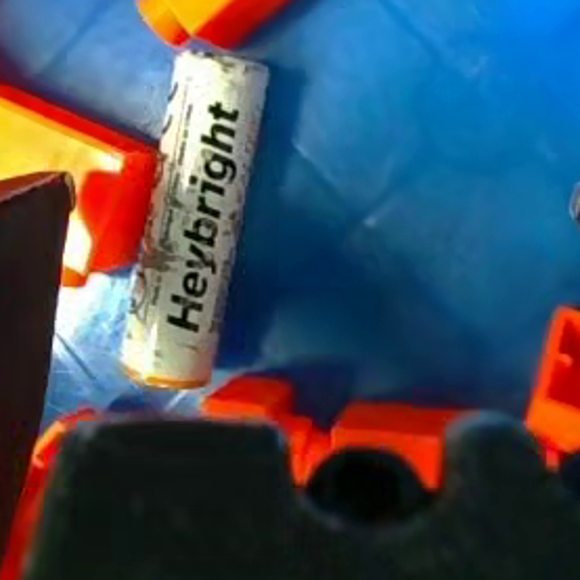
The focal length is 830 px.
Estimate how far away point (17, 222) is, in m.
0.085
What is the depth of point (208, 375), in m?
0.116
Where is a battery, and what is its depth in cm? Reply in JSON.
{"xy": [191, 216], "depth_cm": 11.3}
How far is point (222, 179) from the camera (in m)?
0.113
